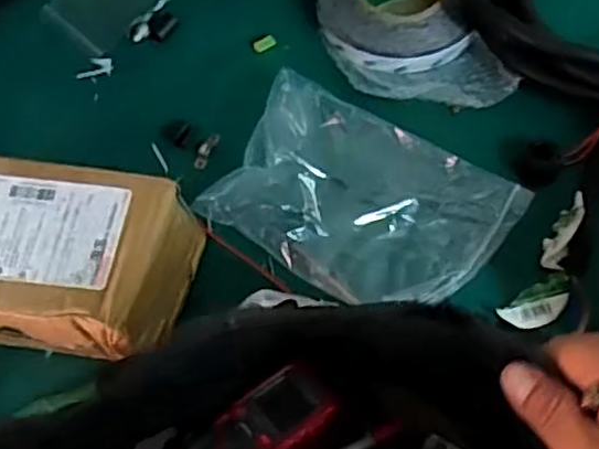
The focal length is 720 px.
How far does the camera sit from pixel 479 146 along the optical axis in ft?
2.021

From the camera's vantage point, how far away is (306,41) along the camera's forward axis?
2.189ft

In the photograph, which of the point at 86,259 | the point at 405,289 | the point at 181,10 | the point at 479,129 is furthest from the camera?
the point at 181,10

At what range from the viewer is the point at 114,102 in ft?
2.188

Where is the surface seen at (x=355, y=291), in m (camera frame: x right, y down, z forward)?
(0.044, 0.052, 0.559)

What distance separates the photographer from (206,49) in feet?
2.230

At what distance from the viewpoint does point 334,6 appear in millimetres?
662

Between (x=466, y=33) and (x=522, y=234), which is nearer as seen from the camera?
(x=522, y=234)

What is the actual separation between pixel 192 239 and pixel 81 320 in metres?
0.121

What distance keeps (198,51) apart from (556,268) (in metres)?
0.373

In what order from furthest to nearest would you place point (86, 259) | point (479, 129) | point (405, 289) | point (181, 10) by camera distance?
point (181, 10) → point (479, 129) → point (405, 289) → point (86, 259)

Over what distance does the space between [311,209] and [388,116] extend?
11.7 centimetres

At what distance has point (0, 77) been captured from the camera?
689 millimetres

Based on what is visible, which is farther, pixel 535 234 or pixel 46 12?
pixel 46 12

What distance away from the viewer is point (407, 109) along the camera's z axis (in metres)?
0.625

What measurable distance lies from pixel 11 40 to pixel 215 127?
218 millimetres

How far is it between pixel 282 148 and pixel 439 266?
0.159 metres

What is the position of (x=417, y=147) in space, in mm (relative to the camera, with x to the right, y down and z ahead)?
(96, -63, 586)

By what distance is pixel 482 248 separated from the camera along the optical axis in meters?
0.558

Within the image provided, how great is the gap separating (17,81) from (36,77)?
0.018 m

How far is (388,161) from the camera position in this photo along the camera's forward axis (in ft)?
1.936

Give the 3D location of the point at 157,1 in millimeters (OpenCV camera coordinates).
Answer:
(-133, -209, 706)

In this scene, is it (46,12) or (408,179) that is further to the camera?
(46,12)
